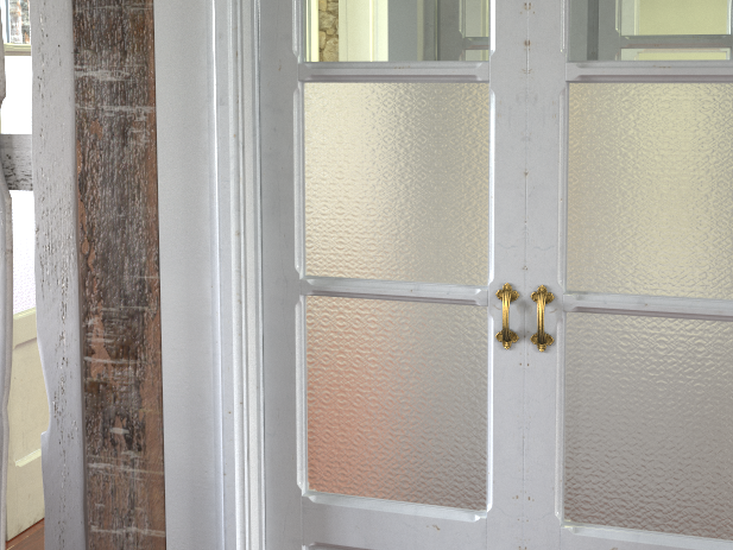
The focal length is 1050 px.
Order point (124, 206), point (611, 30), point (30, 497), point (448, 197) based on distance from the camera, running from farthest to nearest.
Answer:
point (30, 497), point (124, 206), point (448, 197), point (611, 30)

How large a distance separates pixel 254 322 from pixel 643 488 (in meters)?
0.79

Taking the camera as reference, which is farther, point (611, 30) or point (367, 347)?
point (367, 347)

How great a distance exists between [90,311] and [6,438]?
0.40 metres

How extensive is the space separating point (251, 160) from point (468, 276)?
469mm

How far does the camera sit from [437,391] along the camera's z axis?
79.2 inches

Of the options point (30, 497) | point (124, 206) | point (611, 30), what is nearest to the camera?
point (611, 30)

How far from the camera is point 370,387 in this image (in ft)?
6.75

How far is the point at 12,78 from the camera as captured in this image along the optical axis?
3419 mm

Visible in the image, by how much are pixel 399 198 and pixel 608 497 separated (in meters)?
0.66

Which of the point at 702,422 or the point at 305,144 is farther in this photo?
the point at 305,144

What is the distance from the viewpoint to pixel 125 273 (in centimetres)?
212

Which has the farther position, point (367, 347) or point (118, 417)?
point (118, 417)

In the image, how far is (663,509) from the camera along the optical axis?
6.27ft

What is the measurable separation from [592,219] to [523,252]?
0.14 meters

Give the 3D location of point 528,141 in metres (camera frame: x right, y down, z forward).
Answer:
(0.29, -0.24, 1.85)

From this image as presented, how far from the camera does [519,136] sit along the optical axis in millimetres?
1855

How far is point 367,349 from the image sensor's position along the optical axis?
2044 millimetres

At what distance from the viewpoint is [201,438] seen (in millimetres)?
2128

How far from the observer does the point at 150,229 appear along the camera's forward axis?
2.08 metres

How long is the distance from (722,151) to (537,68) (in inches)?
13.7

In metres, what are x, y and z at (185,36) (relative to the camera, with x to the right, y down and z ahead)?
(-0.34, -0.45, 1.98)

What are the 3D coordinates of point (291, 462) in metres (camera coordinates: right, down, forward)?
(-0.15, 0.36, 2.12)
